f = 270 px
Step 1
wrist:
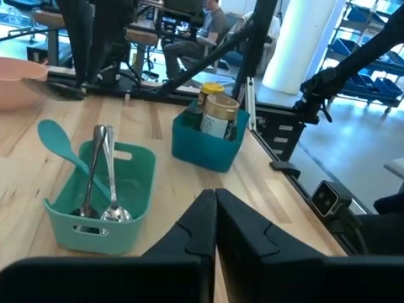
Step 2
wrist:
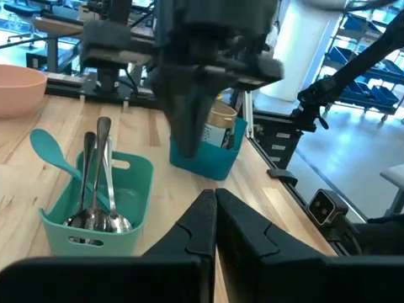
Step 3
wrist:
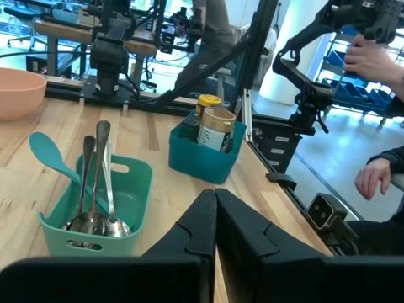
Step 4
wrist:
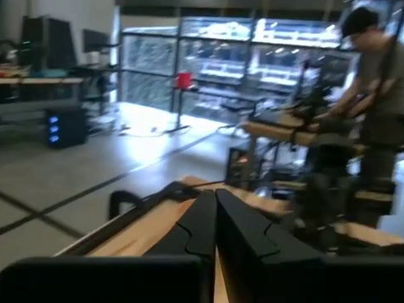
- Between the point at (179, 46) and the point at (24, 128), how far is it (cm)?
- 296 cm
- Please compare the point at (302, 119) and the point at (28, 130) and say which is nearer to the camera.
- The point at (302, 119)
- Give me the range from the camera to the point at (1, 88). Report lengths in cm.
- 296 cm
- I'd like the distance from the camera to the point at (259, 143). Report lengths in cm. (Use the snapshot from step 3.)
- 85 cm
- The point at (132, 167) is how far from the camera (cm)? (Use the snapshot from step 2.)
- 39 cm
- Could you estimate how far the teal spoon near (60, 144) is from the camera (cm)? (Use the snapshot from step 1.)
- 36 cm
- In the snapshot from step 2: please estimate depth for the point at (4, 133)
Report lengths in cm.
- 46 cm
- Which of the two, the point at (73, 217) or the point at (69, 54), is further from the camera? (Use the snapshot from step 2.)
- The point at (69, 54)
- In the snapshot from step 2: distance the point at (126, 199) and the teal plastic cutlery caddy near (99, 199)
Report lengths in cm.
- 5 cm
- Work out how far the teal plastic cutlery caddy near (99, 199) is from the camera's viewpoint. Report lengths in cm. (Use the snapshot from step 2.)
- 34 cm
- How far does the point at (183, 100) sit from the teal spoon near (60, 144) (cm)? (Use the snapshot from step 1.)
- 43 cm
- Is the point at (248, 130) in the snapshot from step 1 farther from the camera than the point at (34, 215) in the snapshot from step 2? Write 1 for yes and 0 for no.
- 1
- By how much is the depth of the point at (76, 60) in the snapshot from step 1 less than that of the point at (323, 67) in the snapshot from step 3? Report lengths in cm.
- 358 cm
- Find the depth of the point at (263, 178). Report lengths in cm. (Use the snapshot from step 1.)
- 51 cm
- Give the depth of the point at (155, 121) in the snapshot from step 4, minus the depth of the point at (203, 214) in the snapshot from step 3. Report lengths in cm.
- 526 cm
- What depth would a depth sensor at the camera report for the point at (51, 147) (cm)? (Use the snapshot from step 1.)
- 35 cm
